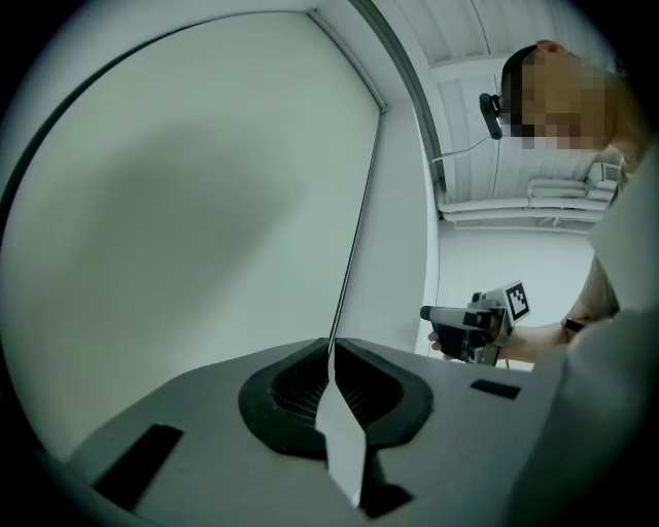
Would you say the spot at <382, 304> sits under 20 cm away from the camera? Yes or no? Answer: No
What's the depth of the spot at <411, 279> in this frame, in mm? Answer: It's about 385 mm away.
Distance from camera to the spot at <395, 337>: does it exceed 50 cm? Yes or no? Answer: No
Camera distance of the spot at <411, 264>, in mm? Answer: The spot at <411, 264> sits about 399 mm away.
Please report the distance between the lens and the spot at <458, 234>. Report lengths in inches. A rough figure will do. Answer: Roughly 62 in from the viewpoint.
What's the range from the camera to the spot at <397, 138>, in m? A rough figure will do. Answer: Looks like 0.60 m.
